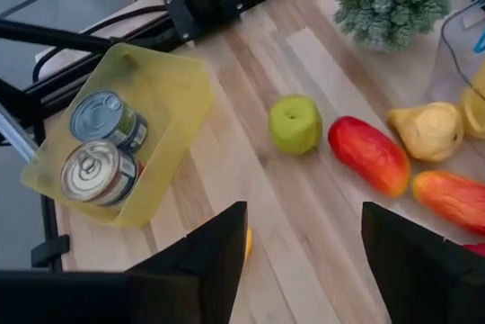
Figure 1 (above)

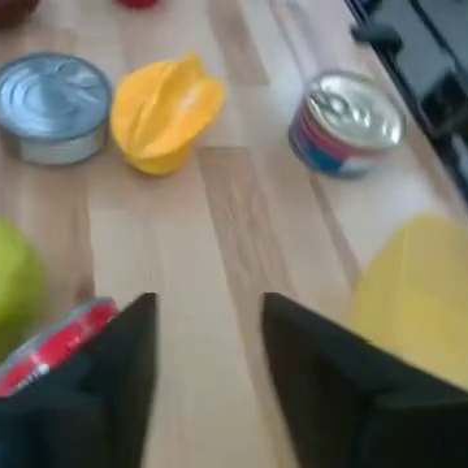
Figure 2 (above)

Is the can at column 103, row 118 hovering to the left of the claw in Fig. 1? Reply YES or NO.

YES

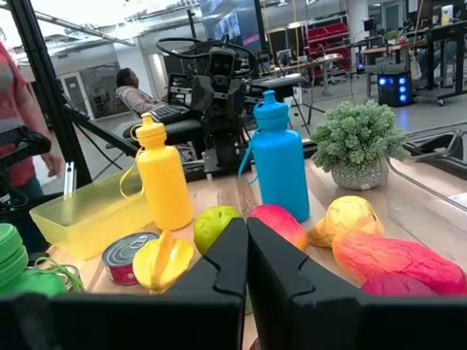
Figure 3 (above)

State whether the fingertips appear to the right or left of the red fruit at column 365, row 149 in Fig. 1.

Left

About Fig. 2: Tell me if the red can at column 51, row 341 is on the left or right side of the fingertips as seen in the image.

Left

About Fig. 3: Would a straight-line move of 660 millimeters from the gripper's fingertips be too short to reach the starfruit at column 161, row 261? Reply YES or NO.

NO

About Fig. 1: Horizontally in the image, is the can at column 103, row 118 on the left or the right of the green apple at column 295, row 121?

Left

